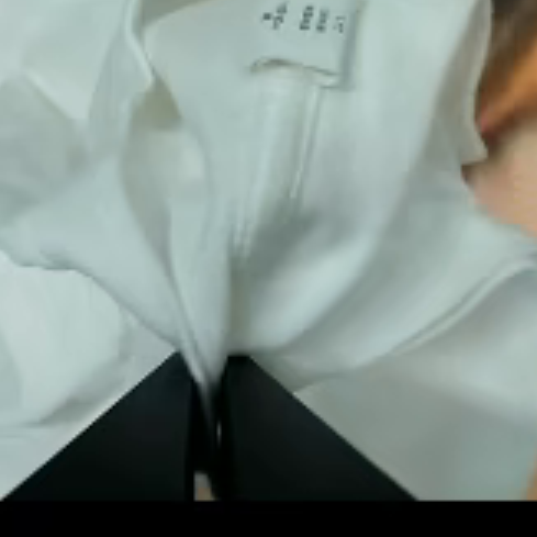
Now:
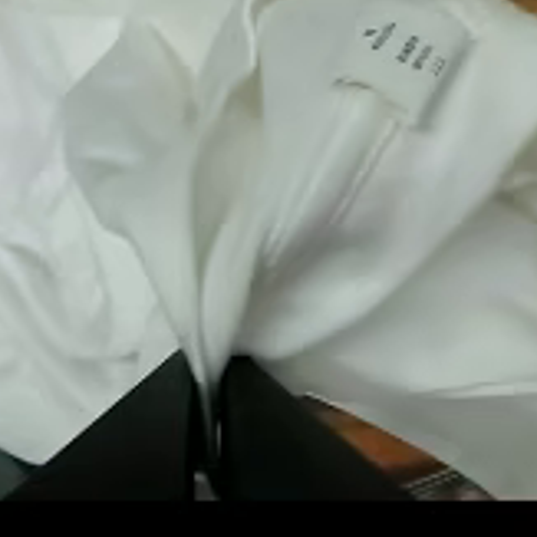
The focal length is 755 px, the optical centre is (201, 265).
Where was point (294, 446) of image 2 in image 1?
on the gripper
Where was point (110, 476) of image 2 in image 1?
on the gripper
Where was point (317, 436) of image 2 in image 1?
on the gripper
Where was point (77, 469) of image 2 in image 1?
on the gripper
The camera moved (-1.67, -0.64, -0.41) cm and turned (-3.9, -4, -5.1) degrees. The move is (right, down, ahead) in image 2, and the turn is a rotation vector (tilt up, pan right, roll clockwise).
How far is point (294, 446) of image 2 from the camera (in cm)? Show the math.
In image 1: it moves with the camera, so can't triangulate
Depth ≈ 13.9 cm
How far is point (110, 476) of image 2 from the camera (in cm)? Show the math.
In image 1: it moves with the camera, so can't triangulate
Depth ≈ 12.9 cm
